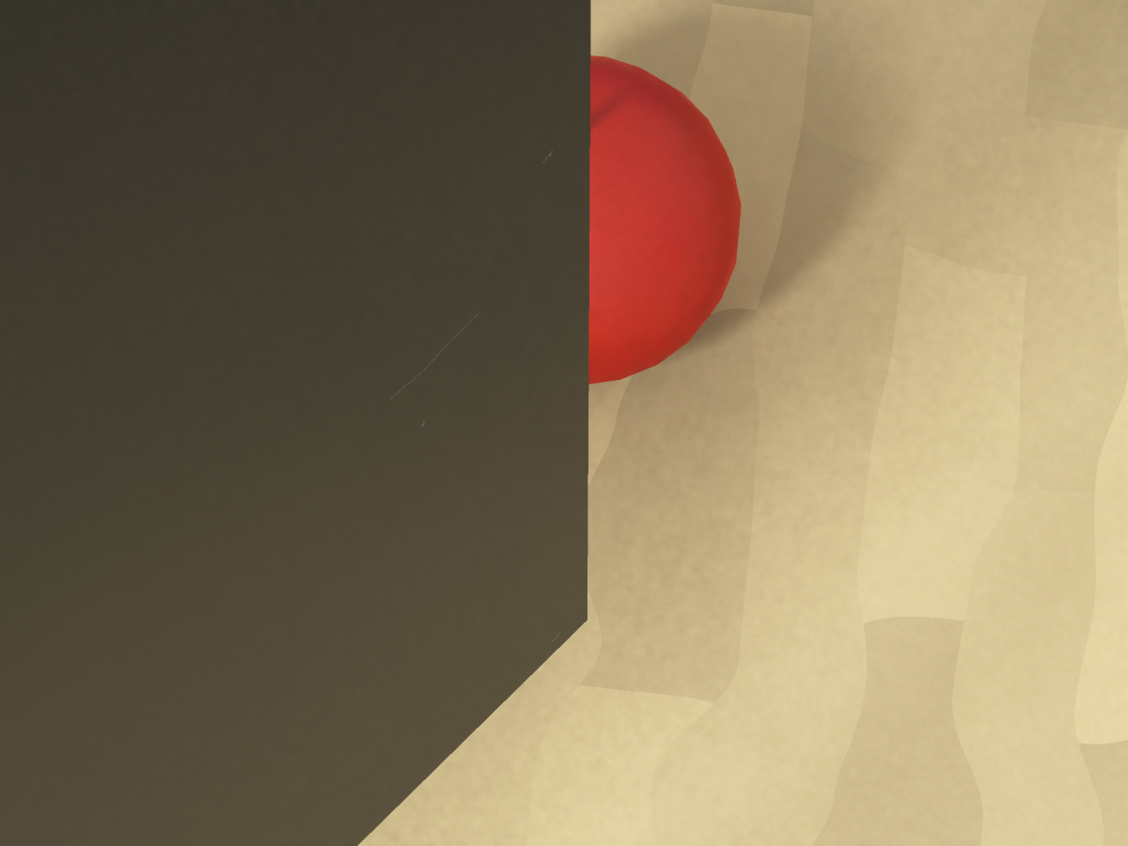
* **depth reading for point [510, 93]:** 29.9 centimeters.
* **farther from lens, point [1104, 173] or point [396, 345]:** Point [1104, 173].
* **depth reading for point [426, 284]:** 31.3 centimeters.
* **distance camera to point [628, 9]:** 64.6 centimeters.
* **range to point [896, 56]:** 64.0 centimeters.
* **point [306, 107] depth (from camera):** 26.9 centimeters.
